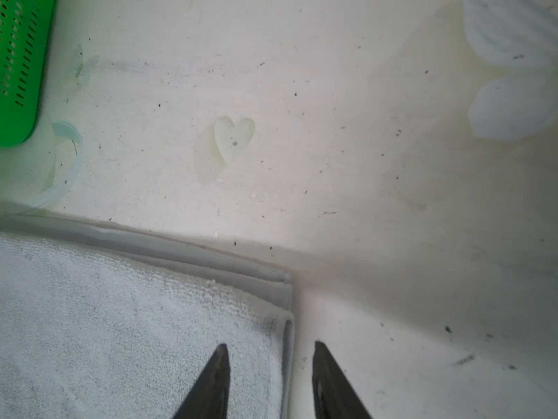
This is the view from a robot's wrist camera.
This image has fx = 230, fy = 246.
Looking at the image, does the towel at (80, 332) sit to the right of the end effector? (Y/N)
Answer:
N
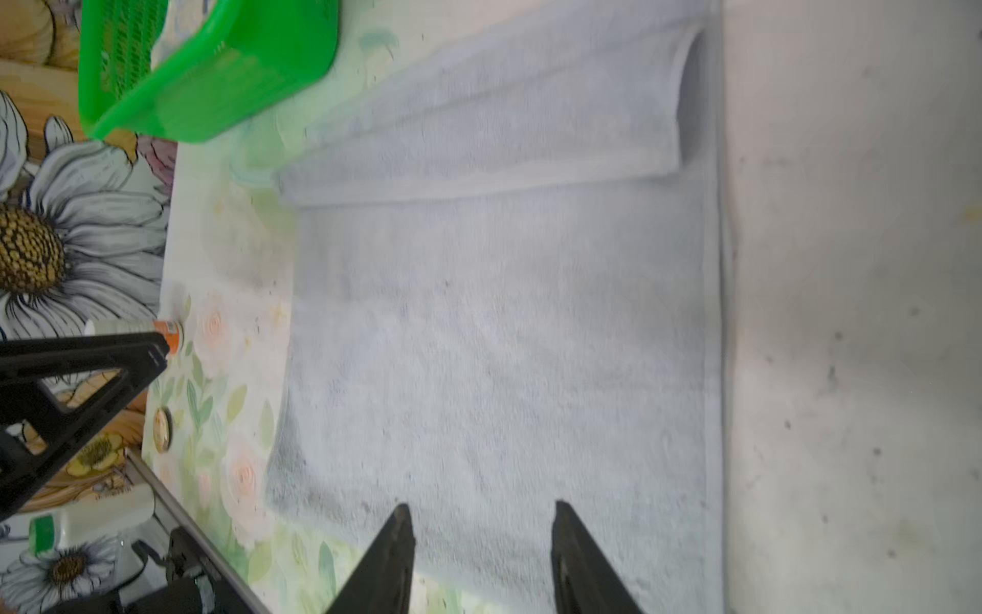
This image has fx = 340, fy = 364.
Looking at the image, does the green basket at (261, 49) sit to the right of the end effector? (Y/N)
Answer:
N
